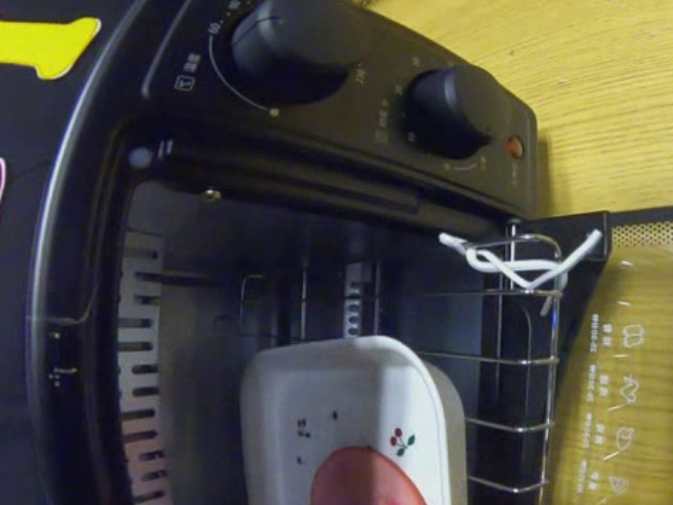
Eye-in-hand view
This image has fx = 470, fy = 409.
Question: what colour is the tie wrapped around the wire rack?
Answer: the tie on the rack is white.

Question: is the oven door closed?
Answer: no, it's open

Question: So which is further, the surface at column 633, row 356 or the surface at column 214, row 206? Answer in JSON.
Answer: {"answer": "surface at column 633, row 356"}

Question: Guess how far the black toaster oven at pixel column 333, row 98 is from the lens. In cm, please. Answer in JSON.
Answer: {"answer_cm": 12.7}

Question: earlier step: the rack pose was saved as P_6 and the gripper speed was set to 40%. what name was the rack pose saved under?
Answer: the rack pose was saved as P_6.

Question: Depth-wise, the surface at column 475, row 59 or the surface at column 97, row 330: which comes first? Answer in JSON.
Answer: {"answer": "surface at column 97, row 330"}

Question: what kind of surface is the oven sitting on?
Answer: it's on a wooden surface with a visible grain.

